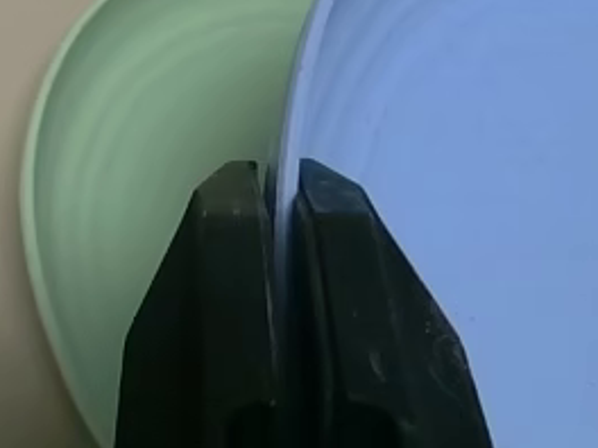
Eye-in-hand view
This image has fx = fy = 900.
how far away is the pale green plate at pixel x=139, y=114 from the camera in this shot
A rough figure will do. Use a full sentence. The distance between the lens and the pale green plate at pixel x=139, y=114 is 9 inches.
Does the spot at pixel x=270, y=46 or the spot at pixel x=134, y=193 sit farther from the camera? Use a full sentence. In this photo, of the spot at pixel x=270, y=46 and the spot at pixel x=134, y=193, the more distant one is the spot at pixel x=270, y=46.
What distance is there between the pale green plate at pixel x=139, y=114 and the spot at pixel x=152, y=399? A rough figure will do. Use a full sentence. The Euclidean distance from the pale green plate at pixel x=139, y=114 to the spot at pixel x=152, y=399 measures 6 inches.
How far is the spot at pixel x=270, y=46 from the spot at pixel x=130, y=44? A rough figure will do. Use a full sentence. The spot at pixel x=130, y=44 lies at a distance from the spot at pixel x=270, y=46 of about 2 inches.
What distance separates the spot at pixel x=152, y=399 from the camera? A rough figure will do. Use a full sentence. The picture puts the spot at pixel x=152, y=399 at a depth of 3 inches.
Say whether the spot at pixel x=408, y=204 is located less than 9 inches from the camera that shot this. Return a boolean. True
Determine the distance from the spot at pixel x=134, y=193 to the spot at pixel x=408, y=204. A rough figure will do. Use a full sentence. The estimated distance from the spot at pixel x=408, y=204 to the spot at pixel x=134, y=193 is 3 inches.
